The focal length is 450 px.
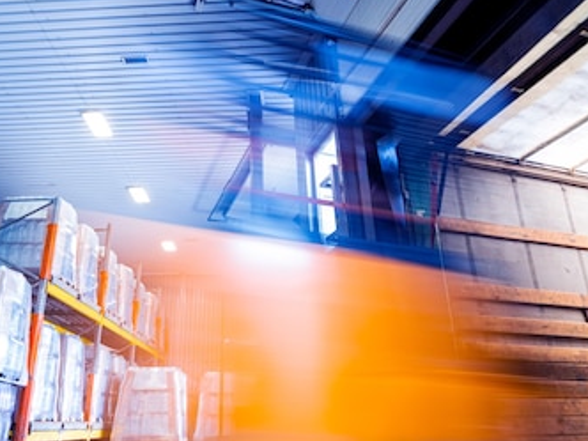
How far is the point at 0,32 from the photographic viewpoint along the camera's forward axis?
20.3 feet

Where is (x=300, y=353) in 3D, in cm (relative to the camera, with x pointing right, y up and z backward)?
(4, -125, -426)

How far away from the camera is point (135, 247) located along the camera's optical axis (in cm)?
1346

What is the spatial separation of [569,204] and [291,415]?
237 inches

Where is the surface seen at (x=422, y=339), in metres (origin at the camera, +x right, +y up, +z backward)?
(1.05, -1.00, -3.91)

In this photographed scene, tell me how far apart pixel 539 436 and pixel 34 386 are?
640 cm

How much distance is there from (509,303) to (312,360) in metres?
3.63

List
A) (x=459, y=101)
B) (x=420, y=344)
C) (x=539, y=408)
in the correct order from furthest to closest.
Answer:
(x=539, y=408)
(x=459, y=101)
(x=420, y=344)

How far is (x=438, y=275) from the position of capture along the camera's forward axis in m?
5.88

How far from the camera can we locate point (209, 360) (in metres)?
14.9

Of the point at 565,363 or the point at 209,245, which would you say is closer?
the point at 565,363

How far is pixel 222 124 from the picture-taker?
836 cm

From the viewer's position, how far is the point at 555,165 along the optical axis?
7637mm

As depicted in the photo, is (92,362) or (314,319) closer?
(314,319)

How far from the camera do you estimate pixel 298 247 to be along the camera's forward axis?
606cm

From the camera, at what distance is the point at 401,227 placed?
543cm

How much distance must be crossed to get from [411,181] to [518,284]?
2321mm

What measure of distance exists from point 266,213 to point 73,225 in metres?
3.33

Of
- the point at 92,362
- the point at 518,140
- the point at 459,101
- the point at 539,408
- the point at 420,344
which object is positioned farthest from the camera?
the point at 92,362

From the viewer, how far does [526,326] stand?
6.35 meters

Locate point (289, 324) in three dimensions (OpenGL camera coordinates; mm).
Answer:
(-67, -1037, -4472)

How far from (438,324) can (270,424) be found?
1808mm

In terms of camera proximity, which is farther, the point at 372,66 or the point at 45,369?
the point at 45,369
